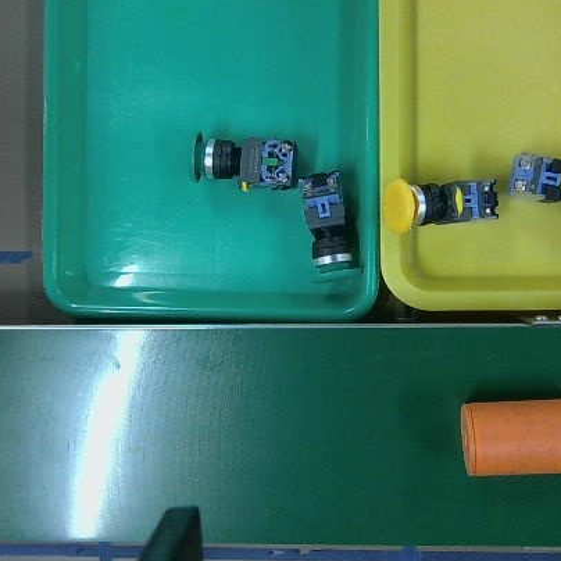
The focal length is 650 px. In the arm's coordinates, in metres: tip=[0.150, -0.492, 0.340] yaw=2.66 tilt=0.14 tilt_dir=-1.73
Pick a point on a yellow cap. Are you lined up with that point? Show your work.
Yellow cap: pixel (400, 202)
Spot straight below the gripper: (383, 378)
Gap right in the image ≈ 0.014 m
Gap up in the image ≈ 0.120 m
Image right, in the arm's axes = (cos(yaw), sin(yaw)) = (cos(2.66), sin(2.66)) = (-0.886, 0.463)
Image up, in the arm's axes = (-sin(yaw), cos(yaw)) = (-0.463, -0.886)
Move = gap right × image right + gap up × image up = 0.014 × (-0.886, 0.463) + 0.120 × (-0.463, -0.886) = (-0.068, -0.100) m
New position = tip + move = (0.150, -0.492) + (-0.068, -0.100) = (0.082, -0.592) m
Length of the move = √((-0.068)² + (-0.100)²) = 0.121 m
Lined up (within 0.02 m)? 0.121 ≥ 0.02, so no
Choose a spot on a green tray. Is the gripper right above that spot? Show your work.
Green tray: pixel (236, 45)
Spot straight below the gripper: (383, 378)
Gap right in the image ≈ -0.107 m
Gap up in the image ≈ 0.251 m
Image right, in the arm's axes = (cos(yaw), sin(yaw)) = (cos(2.66), sin(2.66)) = (-0.886, 0.463)
Image up, in the arm's axes = (-sin(yaw), cos(yaw)) = (-0.463, -0.886)
Move = gap right × image right + gap up × image up = -0.107 × (-0.886, 0.463) + 0.251 × (-0.463, -0.886) = (-0.021, -0.272) m
New position = tip + move = (0.150, -0.492) + (-0.021, -0.272) = (0.129, -0.764) m
Length of the move = √((-0.021)² + (-0.272)²) = 0.273 m
Lined up (within 0.02 m)? 0.273 ≥ 0.02, so no
